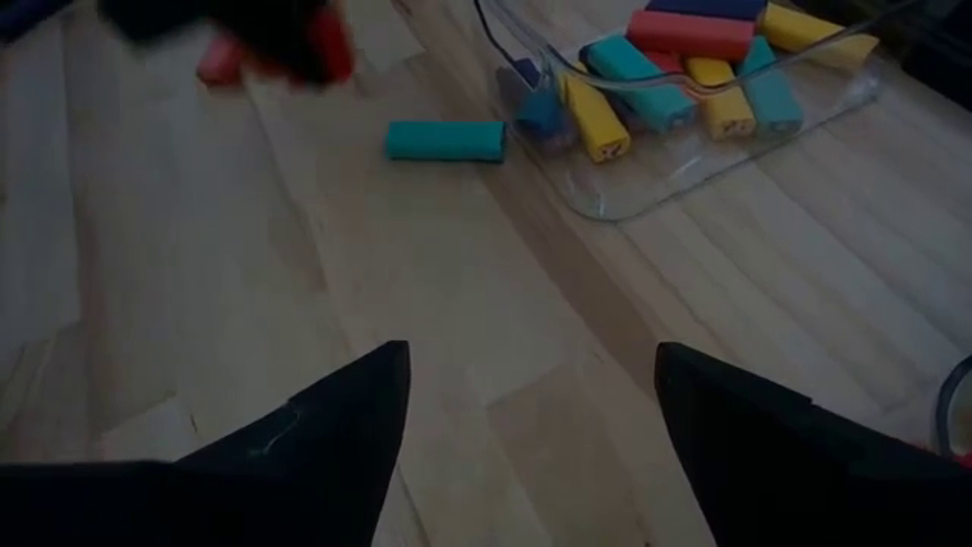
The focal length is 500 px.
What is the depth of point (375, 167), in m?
0.324
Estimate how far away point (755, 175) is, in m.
0.288
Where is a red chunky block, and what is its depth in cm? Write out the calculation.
Position in the image: (690, 35)
Edge pixels: (628, 28), (749, 42)
Apparent span = sqrt((749 - 628)^2 + (42 - 28)^2) = 122 px
Real span ≈ 7.4 cm
Depth = focal length * real span / apparent span = 500 * 7.4 / 122 = 30.3 cm
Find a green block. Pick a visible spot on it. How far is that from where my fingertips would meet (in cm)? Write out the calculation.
Where the fingertips would meet: pixel (538, 359), depth ≈ 10.9 cm
Green block: pixel (436, 142), depth ≈ 31.0 cm
Forward = object depth - fingertip depth = 31.0 - 10.9 = 20.1 cm
Right of the fingertips ≈ -4.4 cm
Down from the fingertips ≈ -10.2 cm
Distance = sqrt(forward^2 + right^2 + down^2) = sqrt(20.1^2 + (-4.4)^2 + (-10.2)^2) = 23.0 cm
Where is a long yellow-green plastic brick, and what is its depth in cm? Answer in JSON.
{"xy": [605, 137], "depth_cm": 29.2}
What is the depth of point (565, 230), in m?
0.283
